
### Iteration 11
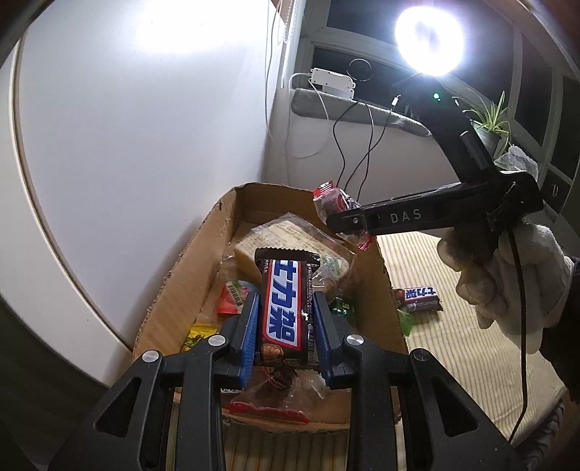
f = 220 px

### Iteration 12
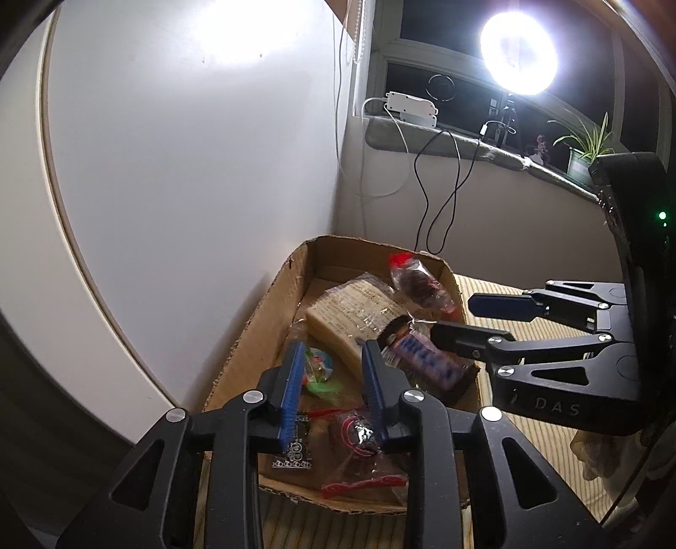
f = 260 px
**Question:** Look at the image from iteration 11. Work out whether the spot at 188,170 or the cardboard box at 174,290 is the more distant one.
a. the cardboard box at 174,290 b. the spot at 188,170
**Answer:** b. the spot at 188,170

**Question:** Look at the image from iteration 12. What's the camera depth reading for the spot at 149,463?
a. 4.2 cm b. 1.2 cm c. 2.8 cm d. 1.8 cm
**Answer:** a. 4.2 cm

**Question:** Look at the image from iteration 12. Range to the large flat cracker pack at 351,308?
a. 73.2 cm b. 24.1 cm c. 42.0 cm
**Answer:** b. 24.1 cm

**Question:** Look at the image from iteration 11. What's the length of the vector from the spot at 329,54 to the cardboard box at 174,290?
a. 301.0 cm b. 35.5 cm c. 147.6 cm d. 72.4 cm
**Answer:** c. 147.6 cm

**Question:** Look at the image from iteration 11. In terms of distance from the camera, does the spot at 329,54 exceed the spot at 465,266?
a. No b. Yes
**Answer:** b. Yes

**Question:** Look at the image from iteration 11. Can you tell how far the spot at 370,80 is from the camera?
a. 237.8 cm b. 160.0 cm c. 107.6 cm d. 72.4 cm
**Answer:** c. 107.6 cm

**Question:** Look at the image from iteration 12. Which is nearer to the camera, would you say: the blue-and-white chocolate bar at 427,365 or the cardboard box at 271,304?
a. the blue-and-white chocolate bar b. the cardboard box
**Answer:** a. the blue-and-white chocolate bar

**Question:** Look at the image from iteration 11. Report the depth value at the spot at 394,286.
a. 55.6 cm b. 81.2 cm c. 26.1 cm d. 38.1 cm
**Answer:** c. 26.1 cm

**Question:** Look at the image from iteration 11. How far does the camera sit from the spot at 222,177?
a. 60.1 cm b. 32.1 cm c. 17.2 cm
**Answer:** b. 32.1 cm

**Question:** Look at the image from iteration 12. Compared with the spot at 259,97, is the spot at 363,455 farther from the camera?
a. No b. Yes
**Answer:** a. No

